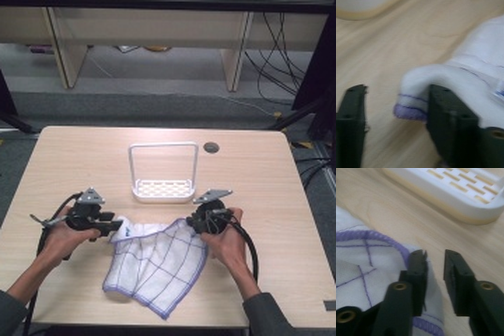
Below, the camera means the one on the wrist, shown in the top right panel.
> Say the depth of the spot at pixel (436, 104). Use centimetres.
roughly 8.8 cm
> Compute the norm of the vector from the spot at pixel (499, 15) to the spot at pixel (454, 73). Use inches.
roughly 5.1 in
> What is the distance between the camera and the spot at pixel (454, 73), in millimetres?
roughly 109 mm
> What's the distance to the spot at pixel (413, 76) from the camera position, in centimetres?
roughly 9.8 cm
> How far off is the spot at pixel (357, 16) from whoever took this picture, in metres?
roughly 0.161 m
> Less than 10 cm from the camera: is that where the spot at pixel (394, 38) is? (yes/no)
no
